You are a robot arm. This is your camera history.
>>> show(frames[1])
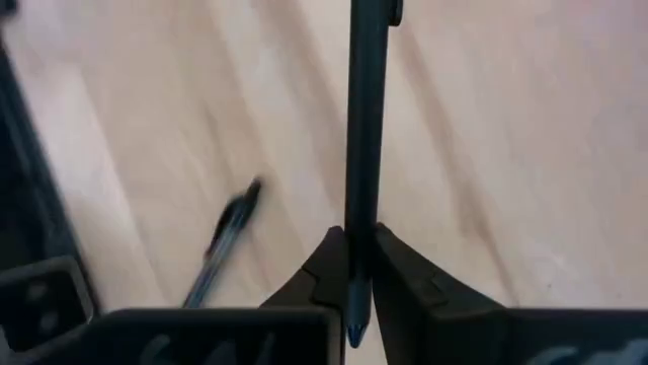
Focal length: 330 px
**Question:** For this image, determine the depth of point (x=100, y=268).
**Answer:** 7.1 inches.

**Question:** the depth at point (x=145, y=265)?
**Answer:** 6.9 inches.

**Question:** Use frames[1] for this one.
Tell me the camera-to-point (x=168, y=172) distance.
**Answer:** 6.6 inches.

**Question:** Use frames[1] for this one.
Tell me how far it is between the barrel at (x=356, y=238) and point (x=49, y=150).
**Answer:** 7.2 inches.

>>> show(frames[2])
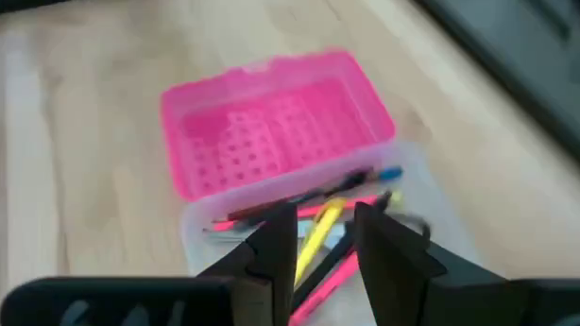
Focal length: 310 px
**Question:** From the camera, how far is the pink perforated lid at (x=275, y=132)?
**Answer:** 12.2 inches.

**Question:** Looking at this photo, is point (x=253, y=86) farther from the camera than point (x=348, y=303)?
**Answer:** Yes.

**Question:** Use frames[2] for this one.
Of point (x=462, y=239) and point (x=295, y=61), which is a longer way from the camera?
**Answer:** Point (x=295, y=61).

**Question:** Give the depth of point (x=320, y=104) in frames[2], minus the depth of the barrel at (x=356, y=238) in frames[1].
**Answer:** 9.0 inches.

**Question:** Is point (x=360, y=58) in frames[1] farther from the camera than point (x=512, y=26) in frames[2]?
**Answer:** No.

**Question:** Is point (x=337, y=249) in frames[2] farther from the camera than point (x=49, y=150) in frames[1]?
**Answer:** Yes.

